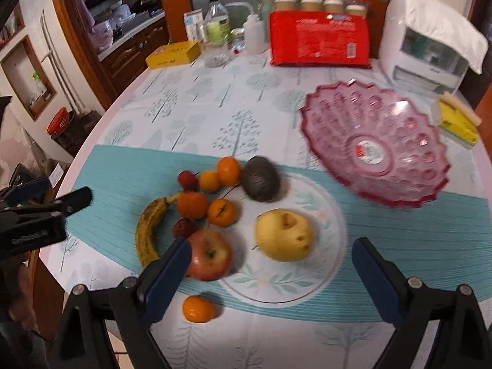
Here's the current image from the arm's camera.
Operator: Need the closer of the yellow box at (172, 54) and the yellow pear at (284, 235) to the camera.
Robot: Of the yellow box at (172, 54) and the yellow pear at (284, 235), the camera is closer to the yellow pear.
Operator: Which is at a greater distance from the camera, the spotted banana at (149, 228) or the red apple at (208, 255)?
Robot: Comparing the spotted banana at (149, 228) with the red apple at (208, 255), the object at greater depth is the spotted banana.
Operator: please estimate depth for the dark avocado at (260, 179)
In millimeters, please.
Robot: The dark avocado at (260, 179) has a depth from the camera of 271 mm.
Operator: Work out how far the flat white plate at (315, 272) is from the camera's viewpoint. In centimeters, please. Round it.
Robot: The flat white plate at (315, 272) lies at roughly 25 cm from the camera.
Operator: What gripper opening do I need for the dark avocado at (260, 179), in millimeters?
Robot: The estimated width of the dark avocado at (260, 179) is 57 mm.
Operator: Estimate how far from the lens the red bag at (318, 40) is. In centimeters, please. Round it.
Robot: Along the camera's viewing axis, the red bag at (318, 40) is 44 cm out.
